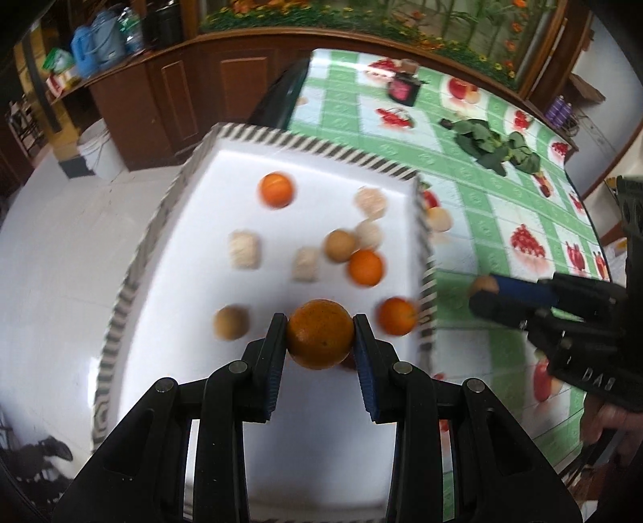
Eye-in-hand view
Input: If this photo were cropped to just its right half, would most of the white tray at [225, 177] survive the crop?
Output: No.
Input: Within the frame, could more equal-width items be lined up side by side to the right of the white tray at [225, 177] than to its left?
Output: Yes.
